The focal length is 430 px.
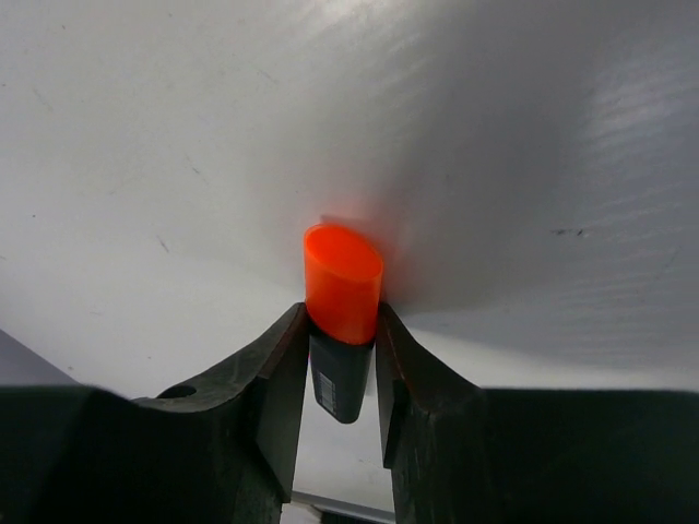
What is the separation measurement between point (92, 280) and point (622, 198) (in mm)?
224

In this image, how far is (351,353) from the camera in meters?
0.143

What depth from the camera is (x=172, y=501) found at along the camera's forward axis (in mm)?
48

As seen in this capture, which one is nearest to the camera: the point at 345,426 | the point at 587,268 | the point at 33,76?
the point at 587,268

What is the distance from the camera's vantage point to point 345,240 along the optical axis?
0.407ft

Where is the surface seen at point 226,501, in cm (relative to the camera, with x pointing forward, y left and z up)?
(6.4, 2.0, -3.7)

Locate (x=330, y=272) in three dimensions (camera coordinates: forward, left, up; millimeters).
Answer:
(122, 8, -4)

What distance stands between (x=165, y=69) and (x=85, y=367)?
30.1 centimetres

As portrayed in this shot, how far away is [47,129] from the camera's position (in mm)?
140

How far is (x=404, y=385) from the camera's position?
7.9 cm

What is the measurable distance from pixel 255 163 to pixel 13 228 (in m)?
0.159

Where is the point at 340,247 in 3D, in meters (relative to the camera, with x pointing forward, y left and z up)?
(0.124, 0.005, 0.003)

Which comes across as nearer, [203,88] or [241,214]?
[203,88]

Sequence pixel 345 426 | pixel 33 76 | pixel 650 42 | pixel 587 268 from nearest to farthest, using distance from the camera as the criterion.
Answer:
pixel 650 42 < pixel 587 268 < pixel 33 76 < pixel 345 426

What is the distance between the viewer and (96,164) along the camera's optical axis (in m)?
0.144

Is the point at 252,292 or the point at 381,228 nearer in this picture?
the point at 381,228

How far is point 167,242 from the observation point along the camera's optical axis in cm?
16.2

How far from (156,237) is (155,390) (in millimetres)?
186

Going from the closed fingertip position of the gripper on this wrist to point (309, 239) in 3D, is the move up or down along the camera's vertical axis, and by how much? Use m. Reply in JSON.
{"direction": "up", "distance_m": 0.025}

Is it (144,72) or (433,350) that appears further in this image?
(433,350)

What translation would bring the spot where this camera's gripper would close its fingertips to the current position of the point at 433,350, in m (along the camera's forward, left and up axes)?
(0.002, -0.032, -0.013)

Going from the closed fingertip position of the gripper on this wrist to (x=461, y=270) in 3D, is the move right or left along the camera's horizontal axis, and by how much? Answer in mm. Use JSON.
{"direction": "right", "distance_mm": 34}

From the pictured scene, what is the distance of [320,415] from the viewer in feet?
0.749

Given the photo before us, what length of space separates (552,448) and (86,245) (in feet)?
0.679

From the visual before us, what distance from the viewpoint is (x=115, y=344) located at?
0.264m

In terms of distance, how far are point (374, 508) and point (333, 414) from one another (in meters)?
0.194

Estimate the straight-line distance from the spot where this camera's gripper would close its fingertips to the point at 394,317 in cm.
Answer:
2.7
